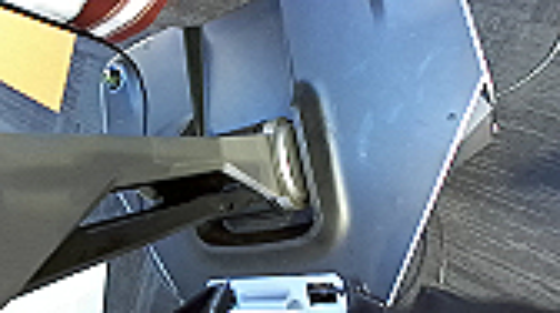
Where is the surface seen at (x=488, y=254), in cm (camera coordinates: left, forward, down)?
(-45.9, 61.3, 20.3)

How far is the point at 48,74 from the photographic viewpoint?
3.542ft

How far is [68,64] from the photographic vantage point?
3.404 feet

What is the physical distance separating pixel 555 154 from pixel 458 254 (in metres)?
0.270

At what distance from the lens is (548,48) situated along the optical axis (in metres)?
0.555

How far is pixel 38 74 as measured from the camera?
1.097 meters

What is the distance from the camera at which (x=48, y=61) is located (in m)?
1.070

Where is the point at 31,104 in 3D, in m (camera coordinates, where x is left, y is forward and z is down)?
(0.951, 1.142, -0.216)

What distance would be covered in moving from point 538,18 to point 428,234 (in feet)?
1.581

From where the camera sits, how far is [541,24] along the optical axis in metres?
0.557

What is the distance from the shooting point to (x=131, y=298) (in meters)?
1.018

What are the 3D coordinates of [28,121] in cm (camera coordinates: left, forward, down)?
(98.0, 116.1, -15.2)

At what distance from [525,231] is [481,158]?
0.169m

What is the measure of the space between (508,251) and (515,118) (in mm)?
275

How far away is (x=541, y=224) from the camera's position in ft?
1.887

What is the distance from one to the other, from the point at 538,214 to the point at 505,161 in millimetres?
121

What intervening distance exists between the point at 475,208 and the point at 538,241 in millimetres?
125

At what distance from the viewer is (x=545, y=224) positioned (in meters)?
0.573
